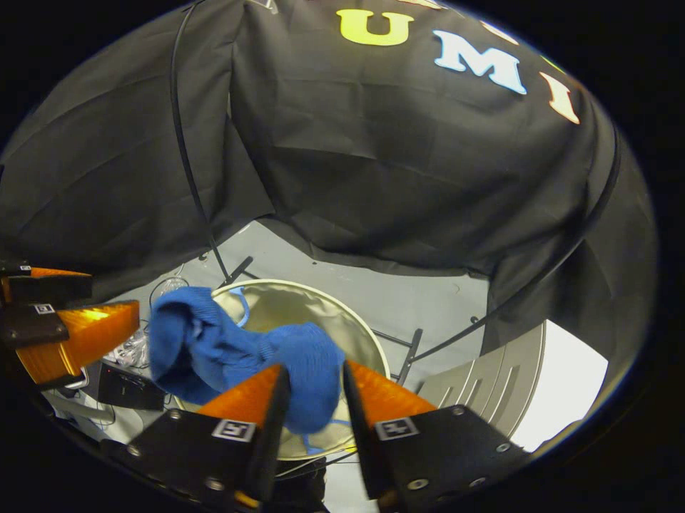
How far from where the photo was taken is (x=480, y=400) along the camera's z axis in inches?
11.93

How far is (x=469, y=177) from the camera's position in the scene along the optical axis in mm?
656

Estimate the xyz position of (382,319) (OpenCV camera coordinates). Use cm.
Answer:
(16.1, 27.6, 85.2)

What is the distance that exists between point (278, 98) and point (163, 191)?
0.597 m

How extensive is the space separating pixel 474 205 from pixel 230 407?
0.904 m

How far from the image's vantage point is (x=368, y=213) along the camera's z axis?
2.809 ft

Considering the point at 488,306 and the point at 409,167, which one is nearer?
the point at 409,167

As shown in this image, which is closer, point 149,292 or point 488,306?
point 149,292

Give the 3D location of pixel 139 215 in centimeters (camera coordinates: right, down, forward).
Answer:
(-78.7, -19.5, 62.1)

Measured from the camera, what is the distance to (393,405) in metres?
0.091

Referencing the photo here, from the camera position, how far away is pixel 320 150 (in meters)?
0.731

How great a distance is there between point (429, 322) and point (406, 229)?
1.453 ft

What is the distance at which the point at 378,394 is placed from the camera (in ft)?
0.344

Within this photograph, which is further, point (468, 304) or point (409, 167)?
point (468, 304)

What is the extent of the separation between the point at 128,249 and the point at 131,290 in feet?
0.875

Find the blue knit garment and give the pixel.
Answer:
(235,353)

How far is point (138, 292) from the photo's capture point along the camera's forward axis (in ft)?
2.456

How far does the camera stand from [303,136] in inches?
27.94

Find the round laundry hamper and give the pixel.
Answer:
[367,342]
